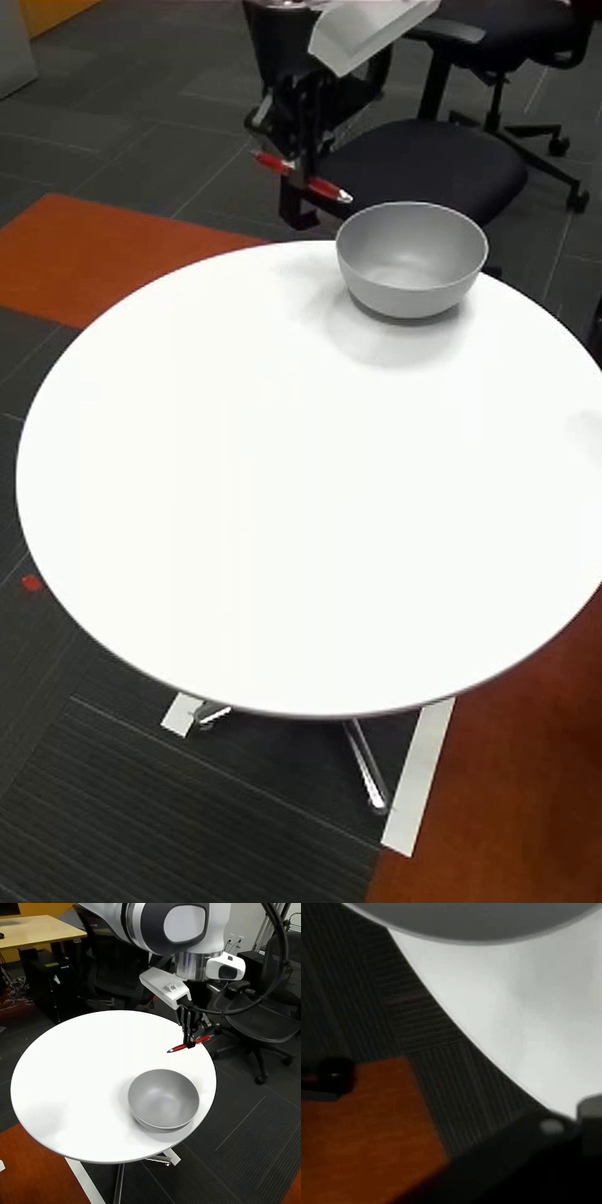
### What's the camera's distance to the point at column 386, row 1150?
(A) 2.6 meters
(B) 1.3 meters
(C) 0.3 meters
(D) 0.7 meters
B

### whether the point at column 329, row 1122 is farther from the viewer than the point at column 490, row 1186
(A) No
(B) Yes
B

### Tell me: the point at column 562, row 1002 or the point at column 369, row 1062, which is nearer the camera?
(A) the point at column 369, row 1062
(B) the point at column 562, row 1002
B

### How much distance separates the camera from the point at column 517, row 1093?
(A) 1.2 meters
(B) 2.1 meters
A

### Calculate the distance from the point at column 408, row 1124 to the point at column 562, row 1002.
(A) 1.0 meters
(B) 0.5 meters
A

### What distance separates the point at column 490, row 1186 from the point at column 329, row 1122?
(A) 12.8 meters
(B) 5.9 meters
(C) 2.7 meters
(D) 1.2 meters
D

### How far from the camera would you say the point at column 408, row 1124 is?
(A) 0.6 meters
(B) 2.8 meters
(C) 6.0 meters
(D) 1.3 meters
D

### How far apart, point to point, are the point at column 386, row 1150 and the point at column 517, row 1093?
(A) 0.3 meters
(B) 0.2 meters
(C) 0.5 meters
A

